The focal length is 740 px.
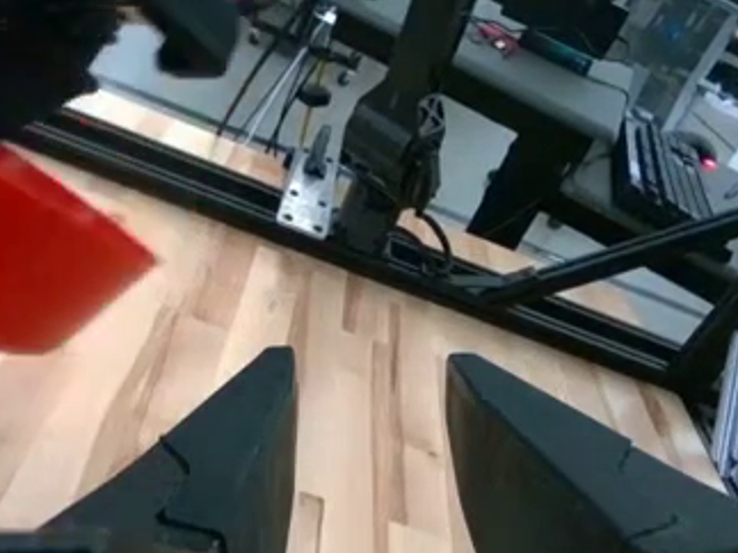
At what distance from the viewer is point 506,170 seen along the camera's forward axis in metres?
1.038

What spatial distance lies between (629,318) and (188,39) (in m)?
0.722

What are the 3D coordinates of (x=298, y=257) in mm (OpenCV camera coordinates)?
(-67, -19, 691)

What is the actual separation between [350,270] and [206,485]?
0.644 m

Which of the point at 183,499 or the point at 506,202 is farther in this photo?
the point at 506,202

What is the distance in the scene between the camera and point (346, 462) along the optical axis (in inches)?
19.92

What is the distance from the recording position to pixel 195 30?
229mm

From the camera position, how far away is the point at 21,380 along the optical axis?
1.449 feet

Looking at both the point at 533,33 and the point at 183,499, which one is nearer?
the point at 183,499

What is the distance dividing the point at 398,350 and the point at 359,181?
0.524ft

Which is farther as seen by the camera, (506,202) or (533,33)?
(533,33)

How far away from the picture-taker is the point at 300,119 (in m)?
1.303

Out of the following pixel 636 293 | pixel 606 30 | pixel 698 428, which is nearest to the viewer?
pixel 698 428

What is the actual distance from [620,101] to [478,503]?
1.147m

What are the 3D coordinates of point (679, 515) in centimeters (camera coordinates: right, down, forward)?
(2.5, 1.9, 6.3)

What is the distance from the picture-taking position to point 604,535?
6.4 cm

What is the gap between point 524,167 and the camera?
102.6 centimetres

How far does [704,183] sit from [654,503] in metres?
1.164

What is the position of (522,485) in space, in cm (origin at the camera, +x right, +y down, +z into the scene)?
(1.6, 2.2, 8.1)

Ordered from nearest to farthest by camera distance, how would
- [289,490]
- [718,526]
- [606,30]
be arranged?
[718,526], [289,490], [606,30]

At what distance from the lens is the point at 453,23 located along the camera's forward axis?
0.572 meters

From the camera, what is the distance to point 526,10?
119.5 cm

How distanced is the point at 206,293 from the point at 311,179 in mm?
233
